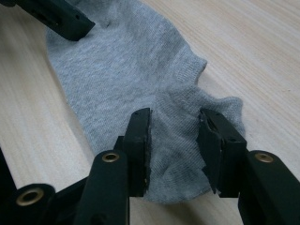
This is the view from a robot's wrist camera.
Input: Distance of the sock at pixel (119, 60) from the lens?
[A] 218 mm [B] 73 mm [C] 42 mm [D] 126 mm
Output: [D]
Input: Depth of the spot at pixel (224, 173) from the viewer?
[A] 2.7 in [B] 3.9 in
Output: [A]
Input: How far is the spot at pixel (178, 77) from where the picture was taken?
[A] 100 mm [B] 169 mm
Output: [A]
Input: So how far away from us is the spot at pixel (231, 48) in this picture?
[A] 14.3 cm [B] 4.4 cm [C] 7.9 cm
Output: [A]
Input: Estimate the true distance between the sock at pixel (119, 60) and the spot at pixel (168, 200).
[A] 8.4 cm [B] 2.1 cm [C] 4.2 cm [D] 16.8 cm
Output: [A]
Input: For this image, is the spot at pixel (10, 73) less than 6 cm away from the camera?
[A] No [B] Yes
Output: [A]
